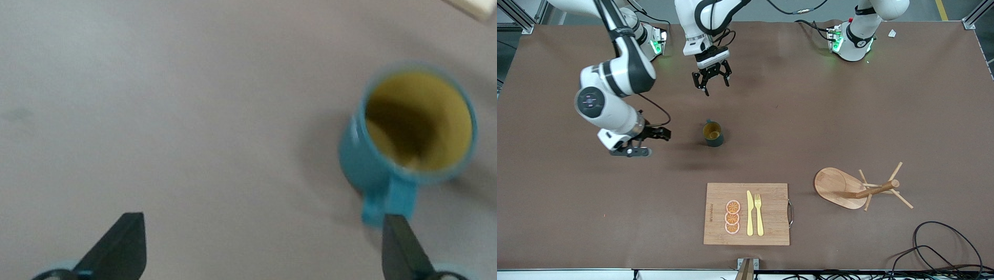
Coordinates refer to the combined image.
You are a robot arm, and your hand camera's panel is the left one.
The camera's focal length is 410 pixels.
1. Should the hand be moved left or right to match up with the cup near (411, 142)?
right
2. Tell me the along-axis distance from the gripper's tips to the cup near (411, 142). Answer in cm. Just the number.
20.0
